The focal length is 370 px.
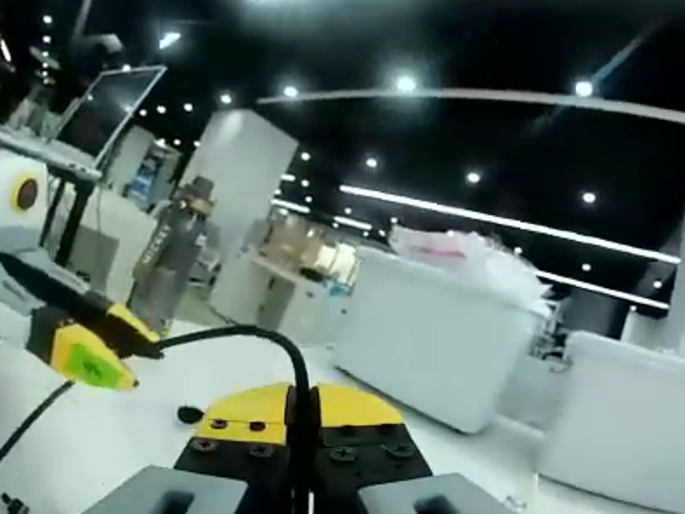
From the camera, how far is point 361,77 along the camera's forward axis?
350.6cm

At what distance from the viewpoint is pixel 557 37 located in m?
1.929

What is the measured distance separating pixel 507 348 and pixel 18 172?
0.694 metres

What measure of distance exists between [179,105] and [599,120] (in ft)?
17.884

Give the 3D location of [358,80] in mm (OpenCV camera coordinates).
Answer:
(190, -1863, 3589)

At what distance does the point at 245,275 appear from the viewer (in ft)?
12.672

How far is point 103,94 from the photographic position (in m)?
0.672

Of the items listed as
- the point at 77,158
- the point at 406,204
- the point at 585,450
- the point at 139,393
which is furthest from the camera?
the point at 406,204

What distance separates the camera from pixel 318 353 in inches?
35.20

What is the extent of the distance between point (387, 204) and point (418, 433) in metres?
5.054

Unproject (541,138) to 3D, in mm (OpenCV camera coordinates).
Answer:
(2039, -1122, 3172)

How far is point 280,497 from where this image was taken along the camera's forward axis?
0.058 m

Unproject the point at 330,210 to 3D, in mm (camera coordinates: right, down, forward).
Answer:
(-186, -713, 5675)

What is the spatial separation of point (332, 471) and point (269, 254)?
4.359 metres

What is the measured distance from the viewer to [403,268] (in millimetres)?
738

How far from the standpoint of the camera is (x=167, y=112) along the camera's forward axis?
4792mm

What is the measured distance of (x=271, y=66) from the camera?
155.25 inches

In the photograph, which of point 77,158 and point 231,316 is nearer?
point 77,158

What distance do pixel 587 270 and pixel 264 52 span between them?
17.998 ft

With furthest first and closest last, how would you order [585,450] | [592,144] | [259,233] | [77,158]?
[259,233]
[592,144]
[77,158]
[585,450]

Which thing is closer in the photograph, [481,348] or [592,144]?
[481,348]

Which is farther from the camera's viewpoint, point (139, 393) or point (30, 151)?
point (30, 151)

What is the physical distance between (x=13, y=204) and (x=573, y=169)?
4289 mm
